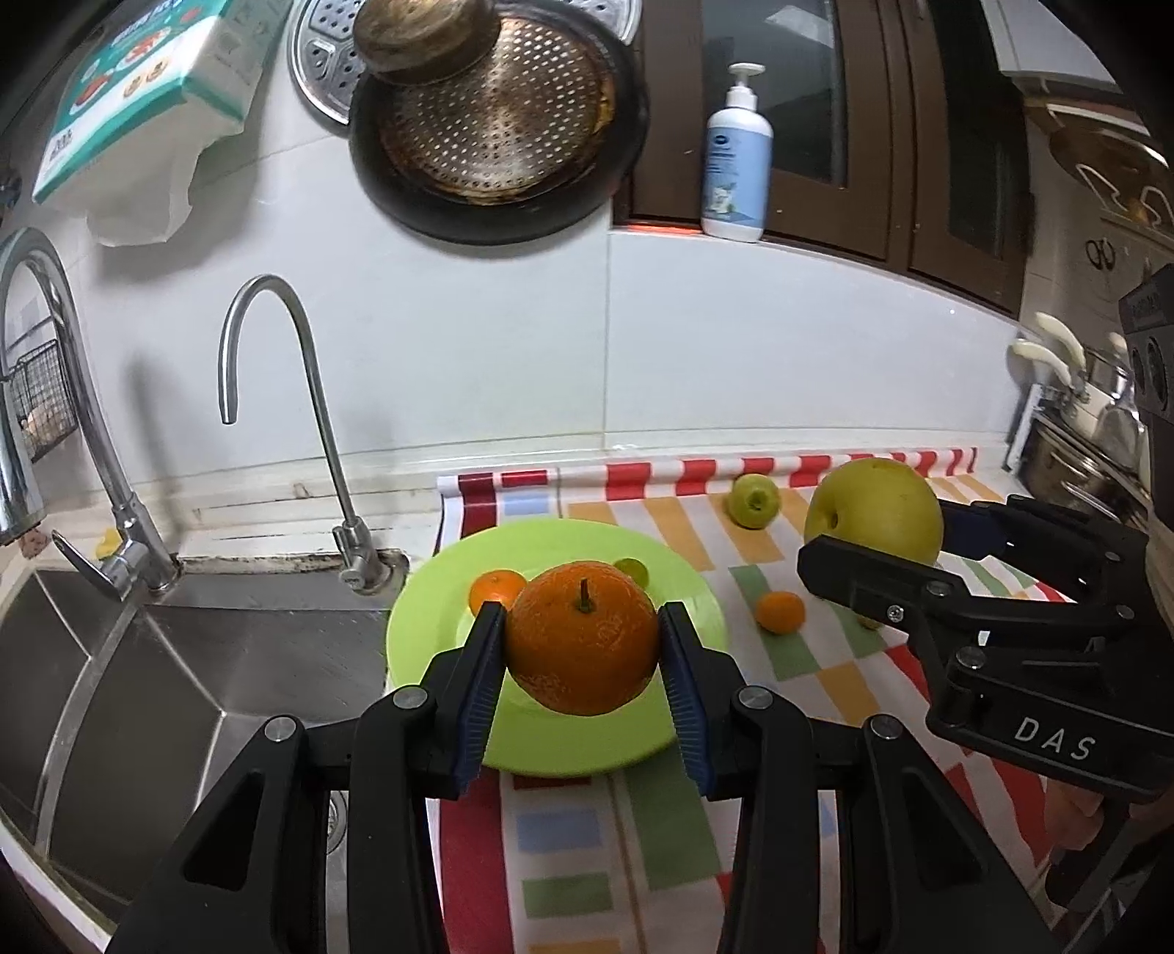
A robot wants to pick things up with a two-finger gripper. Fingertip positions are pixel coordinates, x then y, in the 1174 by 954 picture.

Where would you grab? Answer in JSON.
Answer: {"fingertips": [[774, 587], [786, 658]]}

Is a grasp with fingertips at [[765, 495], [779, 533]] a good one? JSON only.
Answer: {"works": true}

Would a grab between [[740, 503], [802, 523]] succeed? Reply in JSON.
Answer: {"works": false, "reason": "finger_hits_object"}

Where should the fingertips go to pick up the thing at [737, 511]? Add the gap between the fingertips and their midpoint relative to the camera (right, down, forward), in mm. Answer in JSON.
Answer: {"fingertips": [[716, 495], [790, 524]], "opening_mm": 76, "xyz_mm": [157, 10, 392]}

